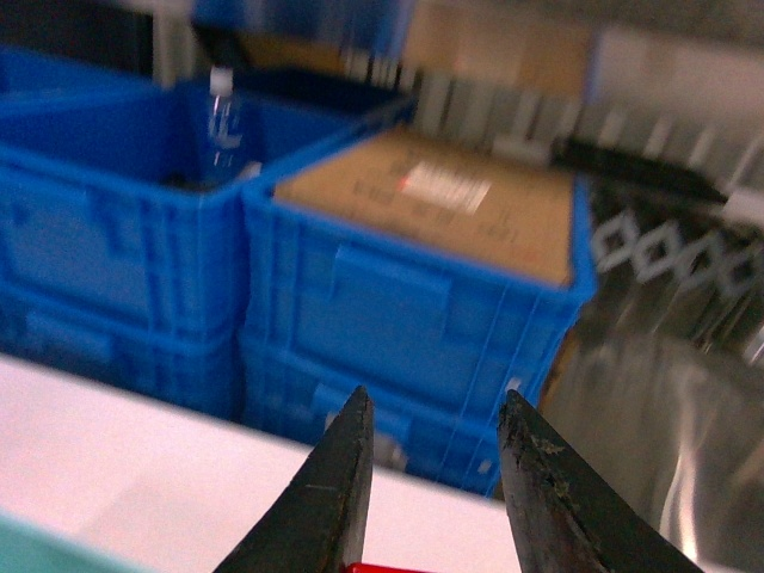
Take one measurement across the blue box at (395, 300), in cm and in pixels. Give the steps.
Real size ≈ 31.4 cm
Endpoints: (249, 300), (583, 302)
Size in the image = √((583 - 249)² + (302 - 300)²) = 334 px
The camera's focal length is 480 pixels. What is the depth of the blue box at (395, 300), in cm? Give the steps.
Depth = focal length · real size / size in the image = 480 · 31.4 / 334 = 45.1 cm
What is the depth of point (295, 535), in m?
0.063
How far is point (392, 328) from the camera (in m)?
0.444
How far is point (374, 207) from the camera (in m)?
0.490
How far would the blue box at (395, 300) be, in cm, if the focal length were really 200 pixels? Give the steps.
Depth = focal length · real size / size in the image = 200 · 31.4 / 334 = 18.8 cm
